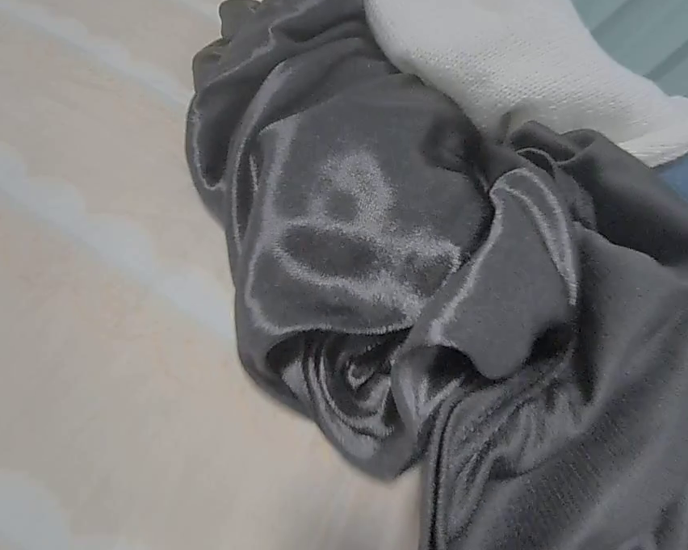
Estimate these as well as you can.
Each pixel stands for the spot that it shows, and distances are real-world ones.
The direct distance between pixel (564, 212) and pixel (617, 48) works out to 53.7 inches.
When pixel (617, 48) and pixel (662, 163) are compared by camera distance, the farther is pixel (617, 48).
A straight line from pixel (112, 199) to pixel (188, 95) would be 2.6 inches long.
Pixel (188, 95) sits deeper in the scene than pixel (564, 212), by 2.0 inches.
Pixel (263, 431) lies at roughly 4.4 inches from the camera.
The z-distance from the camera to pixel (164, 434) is 3.9 inches.
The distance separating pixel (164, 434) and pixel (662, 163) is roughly 8.8 inches.
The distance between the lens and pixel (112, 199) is 5.3 inches.
